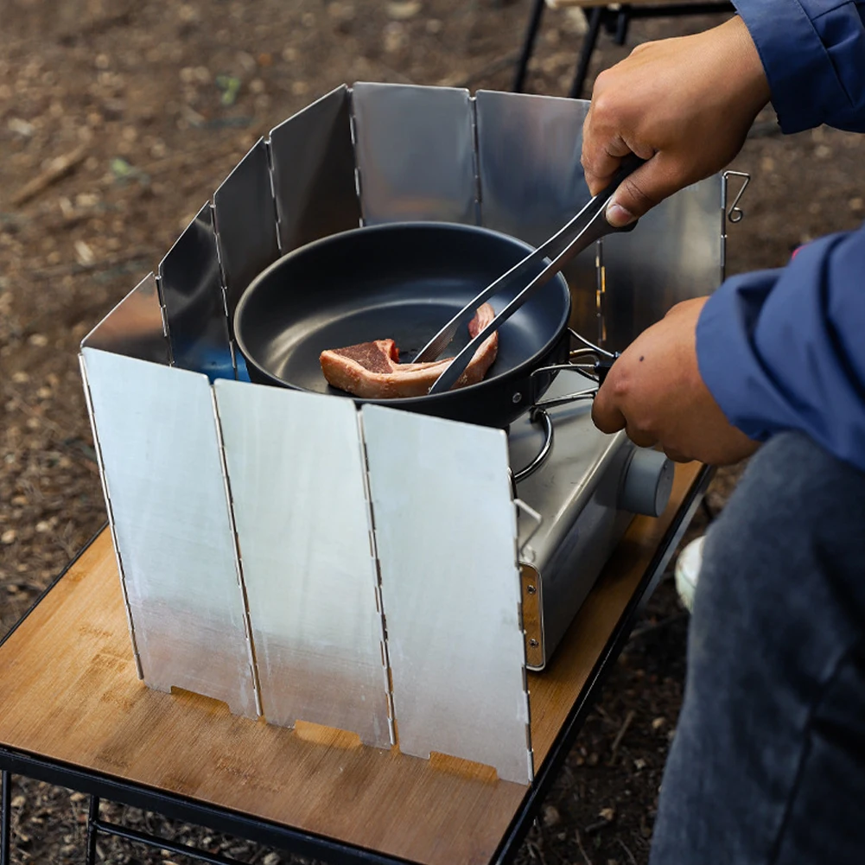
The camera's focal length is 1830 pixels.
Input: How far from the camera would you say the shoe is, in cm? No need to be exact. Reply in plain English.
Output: I'd estimate 158 centimeters.
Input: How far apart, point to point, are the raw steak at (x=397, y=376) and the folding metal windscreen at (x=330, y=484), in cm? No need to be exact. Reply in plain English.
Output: That's roughly 16 centimeters.
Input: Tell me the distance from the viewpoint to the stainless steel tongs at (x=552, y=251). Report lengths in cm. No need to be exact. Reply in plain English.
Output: That's 125 centimeters.
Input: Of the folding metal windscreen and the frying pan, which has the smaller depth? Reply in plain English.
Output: The folding metal windscreen is in front.
